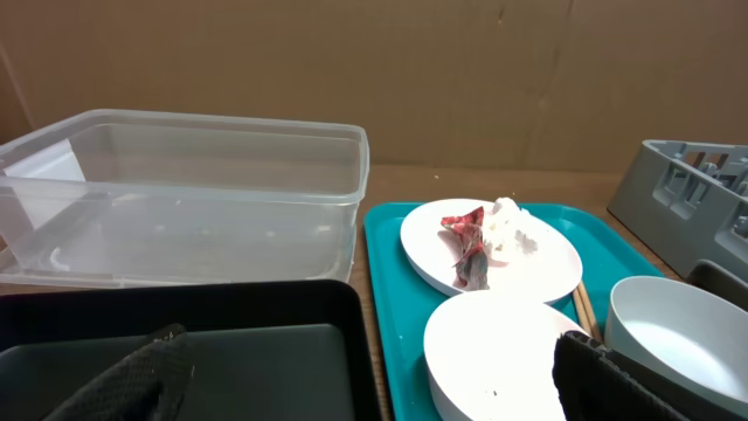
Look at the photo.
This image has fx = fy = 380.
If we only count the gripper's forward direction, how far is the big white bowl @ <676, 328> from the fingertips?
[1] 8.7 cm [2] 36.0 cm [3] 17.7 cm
[3]

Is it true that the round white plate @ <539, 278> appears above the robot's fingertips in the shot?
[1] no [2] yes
[2]

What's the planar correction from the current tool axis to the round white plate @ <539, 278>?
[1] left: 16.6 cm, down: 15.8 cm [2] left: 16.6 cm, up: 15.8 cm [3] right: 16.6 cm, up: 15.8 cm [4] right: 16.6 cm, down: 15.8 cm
[4]

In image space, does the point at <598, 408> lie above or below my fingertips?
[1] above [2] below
[2]

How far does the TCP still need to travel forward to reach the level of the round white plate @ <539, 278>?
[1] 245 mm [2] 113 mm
[1]

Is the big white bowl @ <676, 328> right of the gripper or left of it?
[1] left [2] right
[2]

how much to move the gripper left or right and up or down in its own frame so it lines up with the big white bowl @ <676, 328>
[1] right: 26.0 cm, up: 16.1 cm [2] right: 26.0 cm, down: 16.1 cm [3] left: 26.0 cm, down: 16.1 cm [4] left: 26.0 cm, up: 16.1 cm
[2]

